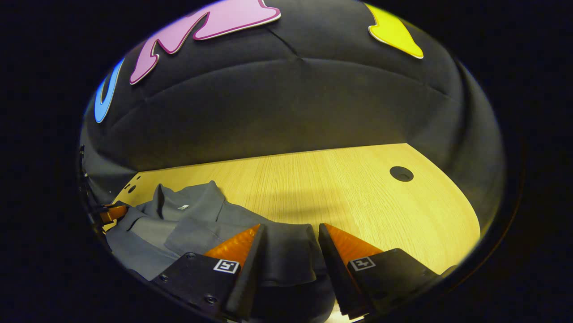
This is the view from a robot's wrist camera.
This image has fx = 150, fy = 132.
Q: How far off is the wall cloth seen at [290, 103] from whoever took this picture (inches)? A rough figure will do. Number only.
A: 10
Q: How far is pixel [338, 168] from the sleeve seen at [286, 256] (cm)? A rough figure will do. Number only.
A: 21
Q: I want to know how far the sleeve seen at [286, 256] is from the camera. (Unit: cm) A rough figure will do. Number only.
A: 13
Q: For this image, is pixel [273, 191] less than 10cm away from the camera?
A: nope
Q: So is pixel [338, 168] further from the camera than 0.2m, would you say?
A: yep
